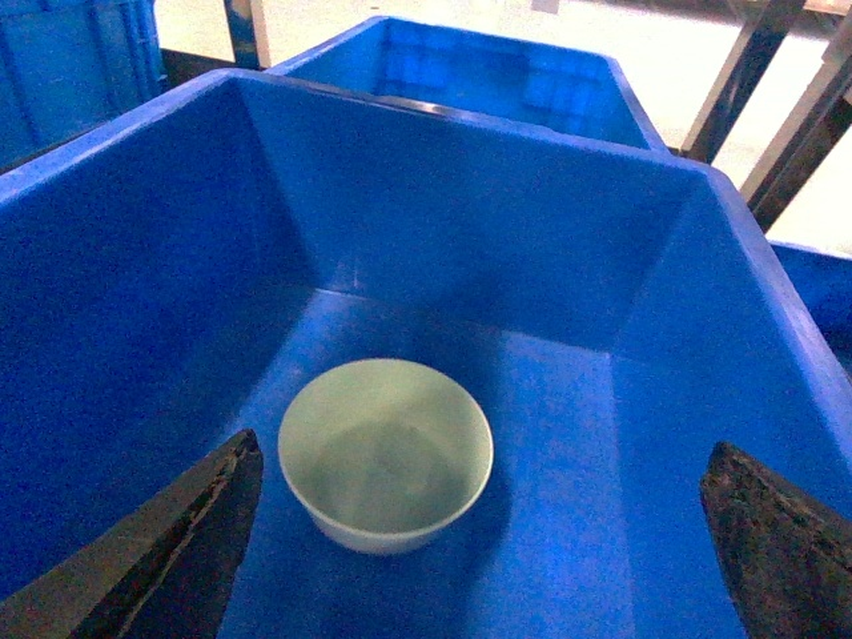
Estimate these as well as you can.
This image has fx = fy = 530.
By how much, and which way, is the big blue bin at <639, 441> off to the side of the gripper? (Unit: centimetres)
Close to 12.2 cm right.
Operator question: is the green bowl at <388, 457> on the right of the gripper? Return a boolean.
False
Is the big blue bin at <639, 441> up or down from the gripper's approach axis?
Shift down.
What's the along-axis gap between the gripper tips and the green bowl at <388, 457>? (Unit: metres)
Looks like 0.181 m.
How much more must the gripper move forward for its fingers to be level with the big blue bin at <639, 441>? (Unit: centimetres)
About 19.5 cm along the axis.
